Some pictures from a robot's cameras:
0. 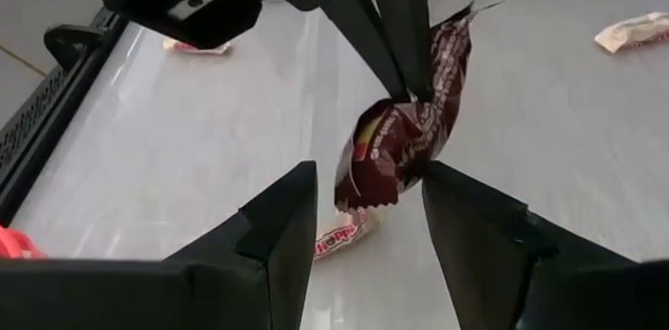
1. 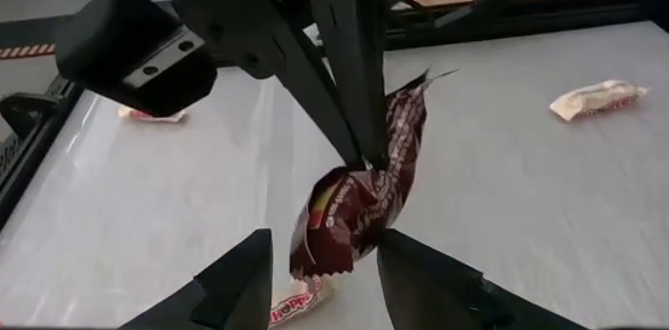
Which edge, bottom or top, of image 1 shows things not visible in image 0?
top
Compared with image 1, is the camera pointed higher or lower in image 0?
lower
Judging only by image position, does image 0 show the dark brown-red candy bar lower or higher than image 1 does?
higher
